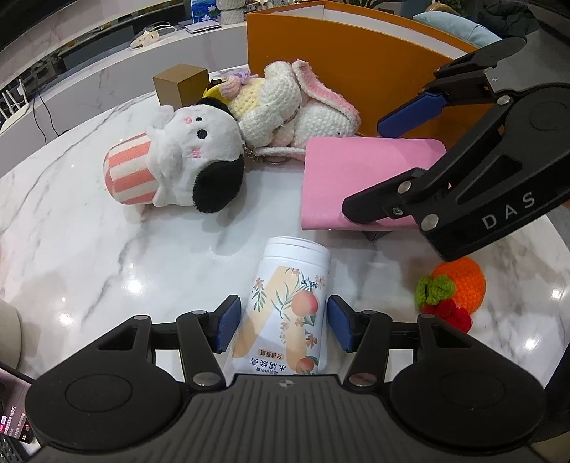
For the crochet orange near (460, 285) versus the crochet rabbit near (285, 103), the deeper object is the crochet rabbit.
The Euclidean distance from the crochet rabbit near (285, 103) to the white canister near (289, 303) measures 15.0 cm.
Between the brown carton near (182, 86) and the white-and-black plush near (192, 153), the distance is 13.4 cm.
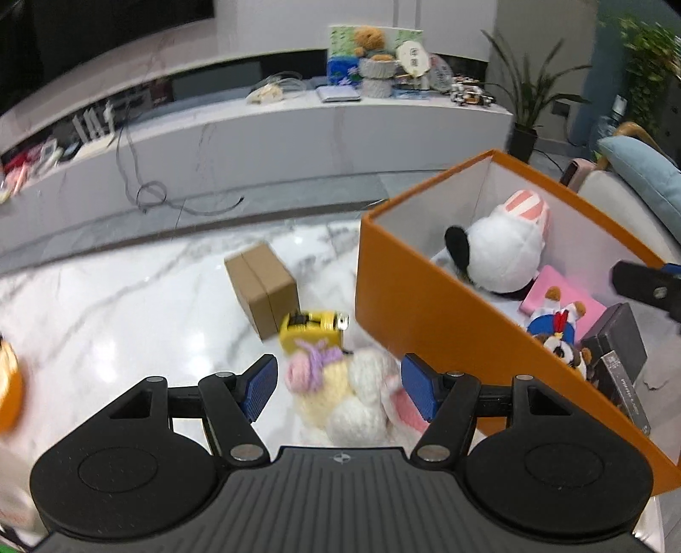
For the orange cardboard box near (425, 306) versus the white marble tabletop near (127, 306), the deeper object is the white marble tabletop.
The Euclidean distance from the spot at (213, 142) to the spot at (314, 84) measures 52.9 cm.
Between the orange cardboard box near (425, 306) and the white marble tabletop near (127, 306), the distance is 31.4 cm.
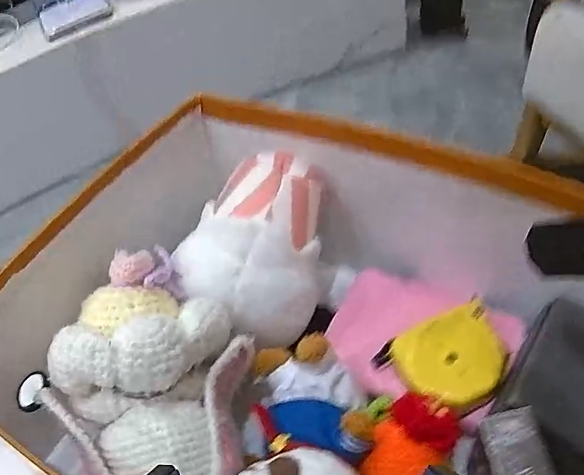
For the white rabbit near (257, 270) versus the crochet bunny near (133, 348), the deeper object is the white rabbit.
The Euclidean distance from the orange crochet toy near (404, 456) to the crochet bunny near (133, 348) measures 12.9 cm.
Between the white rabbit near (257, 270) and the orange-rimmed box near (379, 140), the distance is 9.0 cm.
